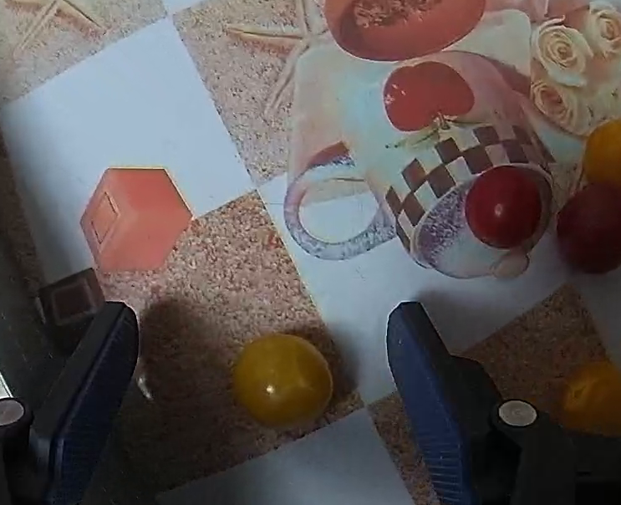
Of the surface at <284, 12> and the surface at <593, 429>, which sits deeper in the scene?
The surface at <284, 12>.
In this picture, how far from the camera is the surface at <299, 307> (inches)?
5.2 in.
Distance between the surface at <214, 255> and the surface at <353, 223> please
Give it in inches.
1.5 in.
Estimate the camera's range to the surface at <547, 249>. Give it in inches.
5.2 in.
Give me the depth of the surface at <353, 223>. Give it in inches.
5.3 in.
